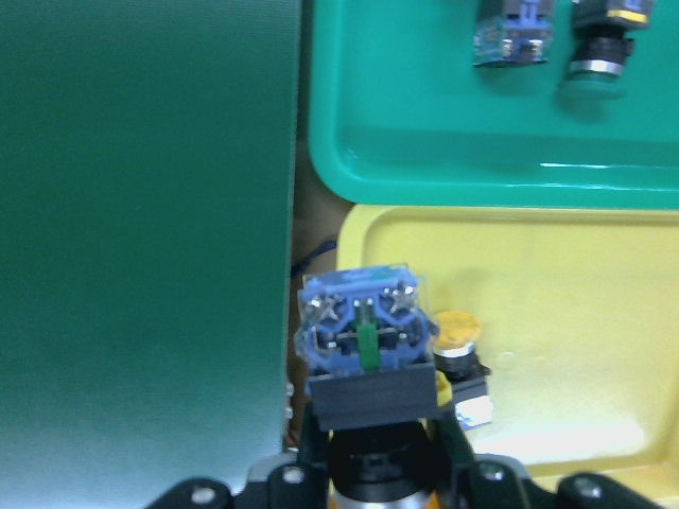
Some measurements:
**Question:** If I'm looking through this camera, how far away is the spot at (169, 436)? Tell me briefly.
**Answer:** Maybe 0.248 meters.

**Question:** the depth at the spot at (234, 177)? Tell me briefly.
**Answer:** Estimated at 0.219 meters.

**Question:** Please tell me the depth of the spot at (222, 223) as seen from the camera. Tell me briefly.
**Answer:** 0.224 meters, roughly.

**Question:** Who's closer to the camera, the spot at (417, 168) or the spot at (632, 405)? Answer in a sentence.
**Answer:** The spot at (417, 168) is closer.

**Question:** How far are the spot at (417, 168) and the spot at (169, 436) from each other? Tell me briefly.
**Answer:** Roughly 0.201 meters in a straight line.

